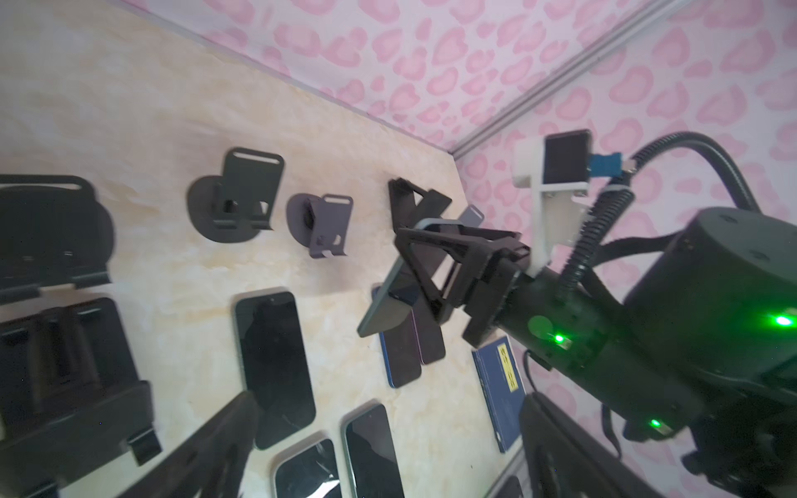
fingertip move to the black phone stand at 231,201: 0.153 meters left; 0.003 meters up; 0.209 meters forward
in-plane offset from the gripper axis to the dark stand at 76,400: 0.179 meters left; 0.057 meters down
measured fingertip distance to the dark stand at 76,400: 0.194 meters
